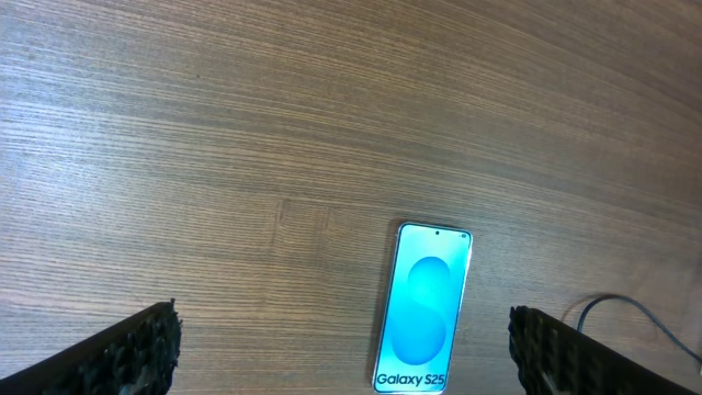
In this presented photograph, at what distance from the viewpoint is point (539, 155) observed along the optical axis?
34.1cm

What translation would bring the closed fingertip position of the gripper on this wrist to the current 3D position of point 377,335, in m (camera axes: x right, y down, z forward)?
(0.023, 0.083, 0.207)

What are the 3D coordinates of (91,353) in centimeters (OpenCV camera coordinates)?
(-4.8, 2.9, 6.5)

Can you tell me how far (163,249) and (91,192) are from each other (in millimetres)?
60

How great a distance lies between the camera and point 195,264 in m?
0.259

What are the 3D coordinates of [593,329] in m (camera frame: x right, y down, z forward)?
(0.258, 0.139, 0.374)

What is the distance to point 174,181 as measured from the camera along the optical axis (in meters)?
0.252

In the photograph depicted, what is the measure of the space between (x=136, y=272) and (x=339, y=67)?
21.3 cm

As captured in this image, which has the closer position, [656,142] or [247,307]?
[247,307]

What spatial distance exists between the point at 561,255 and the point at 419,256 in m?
0.163

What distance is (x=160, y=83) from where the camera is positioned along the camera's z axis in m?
0.245

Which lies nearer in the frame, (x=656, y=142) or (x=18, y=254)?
(x=18, y=254)

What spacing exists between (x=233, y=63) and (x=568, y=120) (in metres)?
0.315

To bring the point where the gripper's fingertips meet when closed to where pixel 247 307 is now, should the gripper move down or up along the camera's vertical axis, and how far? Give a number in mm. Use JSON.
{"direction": "down", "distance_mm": 50}

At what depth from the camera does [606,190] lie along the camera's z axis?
0.368 m

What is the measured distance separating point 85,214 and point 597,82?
0.463 meters

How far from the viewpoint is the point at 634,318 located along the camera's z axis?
39.1 cm

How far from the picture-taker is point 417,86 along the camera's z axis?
30.0cm

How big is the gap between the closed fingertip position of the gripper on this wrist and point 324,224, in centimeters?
19.1

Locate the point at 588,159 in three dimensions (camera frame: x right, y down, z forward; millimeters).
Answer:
(241, -40, 359)

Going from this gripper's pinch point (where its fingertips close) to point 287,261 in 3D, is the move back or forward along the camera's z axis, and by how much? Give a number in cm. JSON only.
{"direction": "forward", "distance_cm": 18.2}

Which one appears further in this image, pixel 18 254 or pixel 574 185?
pixel 574 185

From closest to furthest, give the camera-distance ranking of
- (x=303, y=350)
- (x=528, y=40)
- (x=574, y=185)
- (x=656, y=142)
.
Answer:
(x=303, y=350), (x=528, y=40), (x=574, y=185), (x=656, y=142)

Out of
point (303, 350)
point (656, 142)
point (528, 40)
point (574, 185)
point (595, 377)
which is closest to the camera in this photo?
point (595, 377)

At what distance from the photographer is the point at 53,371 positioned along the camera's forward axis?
0.194 ft

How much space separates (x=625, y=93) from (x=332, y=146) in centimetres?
32.1

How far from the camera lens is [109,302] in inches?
9.60
